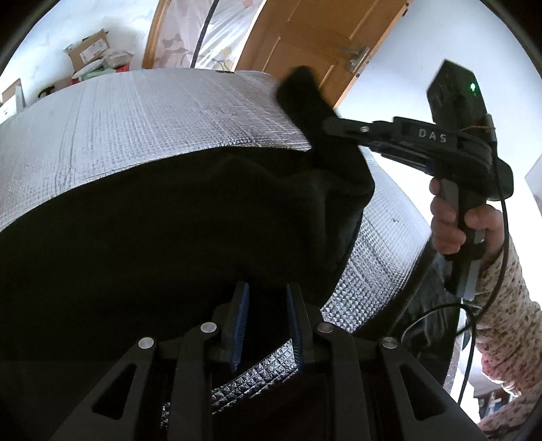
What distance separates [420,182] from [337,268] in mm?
1224

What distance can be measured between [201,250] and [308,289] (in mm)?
80

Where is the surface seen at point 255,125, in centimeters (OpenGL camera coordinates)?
(-1.9, 14.4, -25.5)

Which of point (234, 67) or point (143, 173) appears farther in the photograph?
point (234, 67)

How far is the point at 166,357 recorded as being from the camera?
0.204ft

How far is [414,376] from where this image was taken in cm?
4.5

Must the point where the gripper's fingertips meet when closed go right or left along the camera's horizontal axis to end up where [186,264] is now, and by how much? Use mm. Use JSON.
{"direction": "left", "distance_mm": 50}

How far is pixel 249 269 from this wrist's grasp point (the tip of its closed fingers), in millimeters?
17

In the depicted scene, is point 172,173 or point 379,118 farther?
point 379,118

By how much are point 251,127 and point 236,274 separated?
0.200 metres

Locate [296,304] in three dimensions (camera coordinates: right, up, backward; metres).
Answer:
(0.013, -0.034, -0.095)

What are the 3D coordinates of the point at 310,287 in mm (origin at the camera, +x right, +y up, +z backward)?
(30, -41, -149)

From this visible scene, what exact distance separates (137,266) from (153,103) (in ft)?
0.759

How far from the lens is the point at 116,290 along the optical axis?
0.092 m

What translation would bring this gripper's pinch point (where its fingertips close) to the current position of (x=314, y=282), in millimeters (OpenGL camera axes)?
(34, -3, -22)

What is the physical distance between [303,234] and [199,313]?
0.098 meters

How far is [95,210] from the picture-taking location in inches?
4.36

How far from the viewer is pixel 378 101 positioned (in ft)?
3.168

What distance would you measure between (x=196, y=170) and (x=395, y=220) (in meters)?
0.271

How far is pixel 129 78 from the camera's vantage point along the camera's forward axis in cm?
23.3

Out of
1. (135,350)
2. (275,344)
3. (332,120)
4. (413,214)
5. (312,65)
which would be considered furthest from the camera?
(312,65)

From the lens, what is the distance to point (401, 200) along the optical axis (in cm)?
31.9

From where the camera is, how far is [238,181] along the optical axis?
16.8cm

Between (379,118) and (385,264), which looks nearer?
(385,264)

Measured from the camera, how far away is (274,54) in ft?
3.530

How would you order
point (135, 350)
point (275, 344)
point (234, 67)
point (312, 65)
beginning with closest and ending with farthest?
point (135, 350) → point (275, 344) → point (312, 65) → point (234, 67)

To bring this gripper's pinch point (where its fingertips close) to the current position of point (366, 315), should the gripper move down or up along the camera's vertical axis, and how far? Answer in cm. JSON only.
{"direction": "down", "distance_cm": 3.7}
